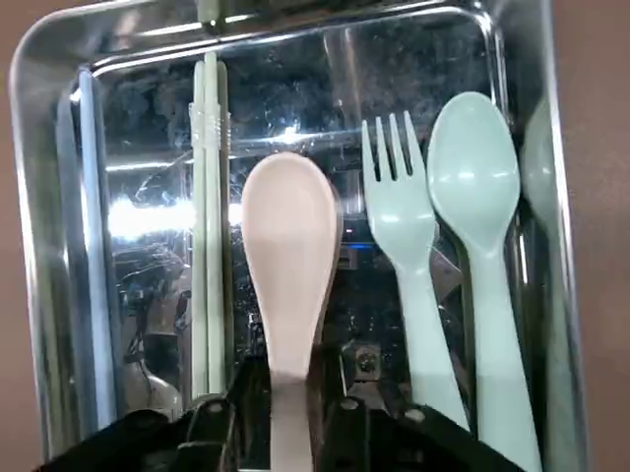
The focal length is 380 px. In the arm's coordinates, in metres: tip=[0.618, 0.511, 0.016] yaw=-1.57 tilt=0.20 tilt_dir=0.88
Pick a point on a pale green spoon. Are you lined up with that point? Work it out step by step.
Pale green spoon: at (472, 177)
Spot straight below the gripper: (295, 371)
Gap right in the picture ≈ 0.068 m
Gap up in the picture ≈ 0.075 m
Picture right, in the arm's axes = (cos(yaw), sin(yaw)) = (cos(-1.57), sin(-1.57)) = (0.001, -1.000)
Picture up, in the arm's axes = (-sin(yaw), cos(yaw)) = (1.000, 0.001)
Move = gap right × picture right + gap up × picture up = 0.068 × (0.001, -1.000) + 0.075 × (1.000, 0.001) = (0.075, -0.068) m
Target = tip + move = (0.618, 0.511) + (0.075, -0.068) = (0.693, 0.443) m
Length of the move = √(0.075² + (-0.068)²) = 0.101 m
Lined up (within 0.02 m)? 0.101 ≥ 0.02, so no
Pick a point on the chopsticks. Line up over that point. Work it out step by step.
Chopsticks: at (207, 217)
Spot straight below the gripper: (295, 371)
Gap right in the picture ≈ -0.037 m
Gap up in the picture ≈ 0.064 m
Picture right, in the arm's axes = (cos(yaw), sin(yaw)) = (cos(-1.57), sin(-1.57)) = (0.001, -1.000)
Picture up, in the arm's axes = (-sin(yaw), cos(yaw)) = (1.000, 0.001)
Move = gap right × picture right + gap up × picture up = -0.037 × (0.001, -1.000) + 0.064 × (1.000, 0.001) = (0.064, 0.037) m
Target = tip + move = (0.618, 0.511) + (0.064, 0.037) = (0.682, 0.548) m
Length of the move = √(0.064² + 0.037²) = 0.074 m
Lined up already (within 0.02 m)? 0.074 ≥ 0.02, so no
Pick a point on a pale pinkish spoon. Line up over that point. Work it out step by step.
Pale pinkish spoon: at (290, 236)
Spot straight below the gripper: (295, 371)
Gap right in the picture ≈ 0.002 m
Gap up in the picture ≈ 0.055 m
Picture right, in the arm's axes = (cos(yaw), sin(yaw)) = (cos(-1.57), sin(-1.57)) = (0.001, -1.000)
Picture up, in the arm's axes = (-sin(yaw), cos(yaw)) = (1.000, 0.001)
Move = gap right × picture right + gap up × picture up = 0.002 × (0.001, -1.000) + 0.055 × (1.000, 0.001) = (0.055, -0.002) m
Target = tip + move = (0.618, 0.511) + (0.055, -0.002) = (0.673, 0.509) m
Length of the move = √(0.055² + (-0.002)²) = 0.055 m
Lined up already (within 0.02 m)? 0.055 ≥ 0.02, so no
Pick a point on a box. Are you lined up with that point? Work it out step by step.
Box: at (39, 197)
Spot straight below the gripper: (295, 371)
Gap right in the picture ≈ -0.105 m
Gap up in the picture ≈ 0.073 m
Picture right, in the arm's axes = (cos(yaw), sin(yaw)) = (cos(-1.57), sin(-1.57)) = (0.001, -1.000)
Picture up, in the arm's axes = (-sin(yaw), cos(yaw)) = (1.000, 0.001)
Move = gap right × picture right + gap up × picture up = -0.105 × (0.001, -1.000) + 0.073 × (1.000, 0.001) = (0.073, 0.105) m
Target = tip + move = (0.618, 0.511) + (0.073, 0.105) = (0.691, 0.616) m
Length of the move = √(0.073² + 0.105²) = 0.128 m
Lined up (within 0.02 m)? 0.128 ≥ 0.02, so no
